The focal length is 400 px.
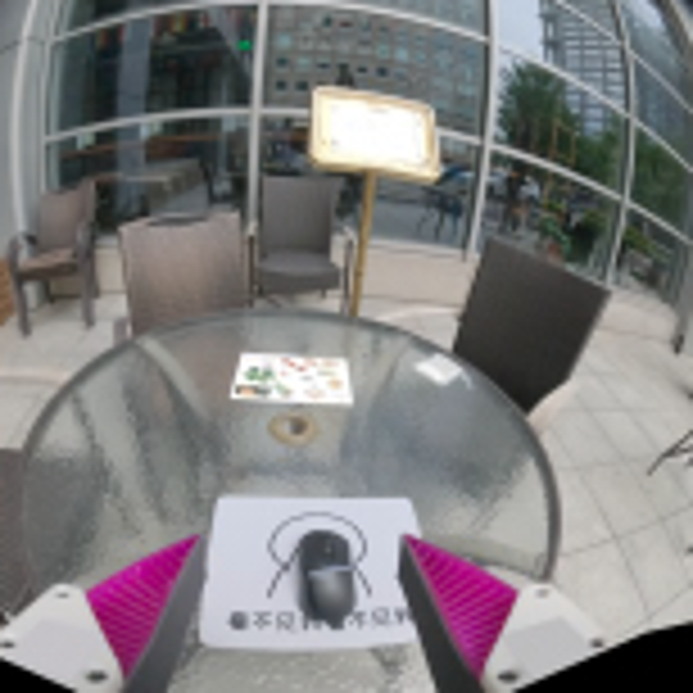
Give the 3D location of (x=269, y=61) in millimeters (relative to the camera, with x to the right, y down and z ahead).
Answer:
(-463, -2100, 2269)

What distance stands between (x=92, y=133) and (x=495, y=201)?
337.1 centimetres

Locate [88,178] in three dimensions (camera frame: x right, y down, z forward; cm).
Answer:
(-207.0, -148.3, 256.8)

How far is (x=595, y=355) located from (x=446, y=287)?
1.497 metres

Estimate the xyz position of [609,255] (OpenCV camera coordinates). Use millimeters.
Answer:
(2729, -996, 3305)

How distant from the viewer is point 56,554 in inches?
13.44

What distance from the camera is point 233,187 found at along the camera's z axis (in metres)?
2.815

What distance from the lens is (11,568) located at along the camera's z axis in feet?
1.739

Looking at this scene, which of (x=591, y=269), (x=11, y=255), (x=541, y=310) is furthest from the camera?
(x=591, y=269)

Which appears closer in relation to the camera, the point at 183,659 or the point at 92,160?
the point at 183,659

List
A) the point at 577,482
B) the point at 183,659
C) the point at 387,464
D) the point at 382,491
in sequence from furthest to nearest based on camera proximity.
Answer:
1. the point at 577,482
2. the point at 387,464
3. the point at 382,491
4. the point at 183,659

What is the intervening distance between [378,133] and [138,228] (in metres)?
0.936

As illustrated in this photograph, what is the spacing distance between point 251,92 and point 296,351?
2.480 meters

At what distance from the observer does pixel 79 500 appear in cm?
42.3

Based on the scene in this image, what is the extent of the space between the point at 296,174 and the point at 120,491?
2801 mm

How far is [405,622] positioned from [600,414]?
2456 mm

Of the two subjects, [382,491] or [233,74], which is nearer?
[382,491]

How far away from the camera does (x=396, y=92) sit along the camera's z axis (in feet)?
8.259

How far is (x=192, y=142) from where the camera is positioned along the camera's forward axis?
2.594m

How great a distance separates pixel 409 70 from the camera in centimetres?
241.9

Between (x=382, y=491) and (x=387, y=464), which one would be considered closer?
(x=382, y=491)

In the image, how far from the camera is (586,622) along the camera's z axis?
2.67 inches

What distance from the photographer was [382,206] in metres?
3.112
